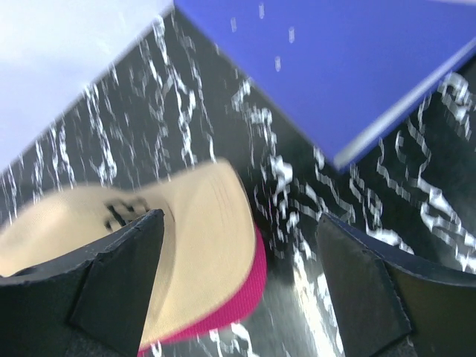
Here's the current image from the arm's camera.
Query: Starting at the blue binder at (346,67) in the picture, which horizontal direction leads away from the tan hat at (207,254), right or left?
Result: Right.
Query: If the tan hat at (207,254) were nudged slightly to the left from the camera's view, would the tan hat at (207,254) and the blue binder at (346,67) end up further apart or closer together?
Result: Further apart.
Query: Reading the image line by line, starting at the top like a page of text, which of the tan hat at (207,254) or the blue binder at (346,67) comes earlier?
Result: The blue binder.
